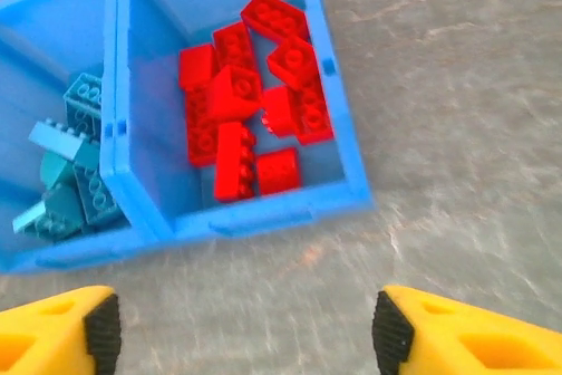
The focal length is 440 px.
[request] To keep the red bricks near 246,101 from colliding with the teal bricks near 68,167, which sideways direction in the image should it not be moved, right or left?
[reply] Left
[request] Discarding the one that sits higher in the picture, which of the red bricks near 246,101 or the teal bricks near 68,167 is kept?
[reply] The teal bricks
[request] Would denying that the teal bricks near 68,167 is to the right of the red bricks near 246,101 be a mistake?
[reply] No
